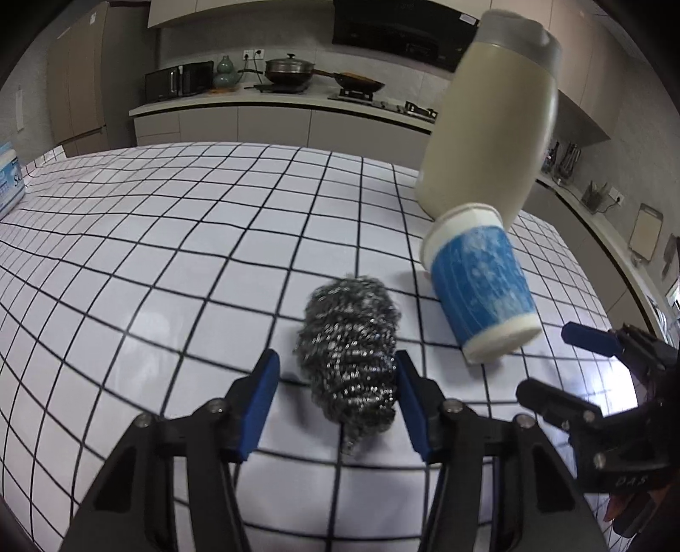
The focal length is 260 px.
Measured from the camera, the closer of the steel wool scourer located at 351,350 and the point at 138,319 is the steel wool scourer located at 351,350.
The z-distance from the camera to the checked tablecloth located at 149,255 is 168 millimetres.
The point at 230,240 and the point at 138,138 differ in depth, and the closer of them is the point at 230,240.
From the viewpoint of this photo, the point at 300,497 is 89 millimetres away.
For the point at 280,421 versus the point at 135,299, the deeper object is the point at 135,299.
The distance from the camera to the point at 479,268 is 127 millimetres.
